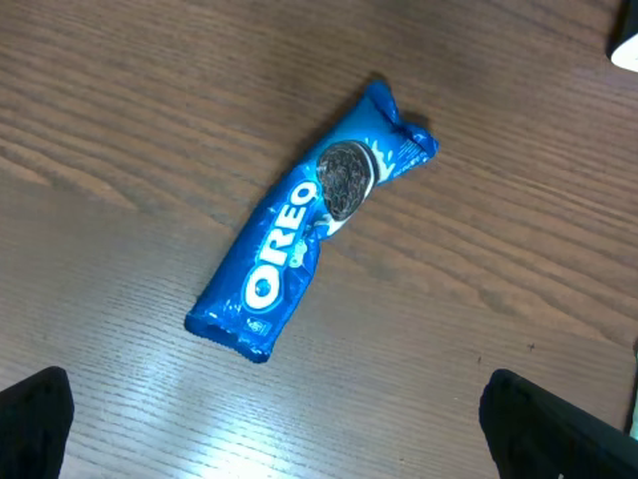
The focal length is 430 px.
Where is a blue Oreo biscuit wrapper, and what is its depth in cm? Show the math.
Position in the image: (372, 147)
Edge pixels: (215, 340), (399, 114)
Apparent size = sqrt((399 - 215)^2 + (340 - 114)^2) = 291 px
Physical size ≈ 18.6 cm
Distance = focal length * physical size / apparent size = 430 * 18.6 / 291 = 27.5 cm
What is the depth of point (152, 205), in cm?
29.2
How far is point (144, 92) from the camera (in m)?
0.287
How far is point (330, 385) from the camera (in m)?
0.302
